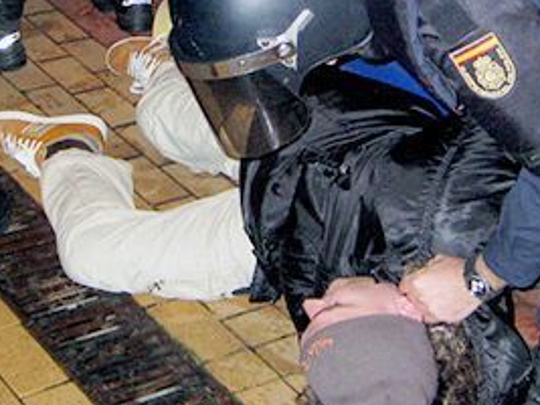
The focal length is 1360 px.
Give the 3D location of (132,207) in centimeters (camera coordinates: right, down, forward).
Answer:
(-36, 1, 357)

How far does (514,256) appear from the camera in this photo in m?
2.64

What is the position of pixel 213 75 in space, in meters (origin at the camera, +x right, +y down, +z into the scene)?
(-0.11, -0.26, 2.76)

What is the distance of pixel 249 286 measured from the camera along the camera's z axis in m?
3.37

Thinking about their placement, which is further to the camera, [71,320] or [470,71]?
[71,320]

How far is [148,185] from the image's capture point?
4.00 metres

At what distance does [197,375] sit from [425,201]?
826 mm

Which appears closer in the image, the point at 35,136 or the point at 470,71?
the point at 470,71

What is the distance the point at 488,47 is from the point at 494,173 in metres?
0.67

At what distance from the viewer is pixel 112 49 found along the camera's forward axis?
14.6 feet

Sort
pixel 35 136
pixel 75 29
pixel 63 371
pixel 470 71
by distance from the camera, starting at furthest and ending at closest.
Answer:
pixel 75 29 → pixel 35 136 → pixel 63 371 → pixel 470 71

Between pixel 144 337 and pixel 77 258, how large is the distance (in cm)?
26

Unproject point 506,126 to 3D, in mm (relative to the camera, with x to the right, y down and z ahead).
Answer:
(416, -133, 2371)

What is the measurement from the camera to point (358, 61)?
335 cm

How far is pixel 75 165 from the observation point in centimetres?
370

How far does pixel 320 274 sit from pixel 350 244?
117 mm

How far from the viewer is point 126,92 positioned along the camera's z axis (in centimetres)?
441

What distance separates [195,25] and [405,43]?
537 millimetres

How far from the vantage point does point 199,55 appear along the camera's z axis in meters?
2.76

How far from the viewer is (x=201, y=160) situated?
3949 mm

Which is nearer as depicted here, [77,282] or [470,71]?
[470,71]

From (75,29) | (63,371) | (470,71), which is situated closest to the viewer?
(470,71)

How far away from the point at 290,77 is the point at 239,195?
576 millimetres
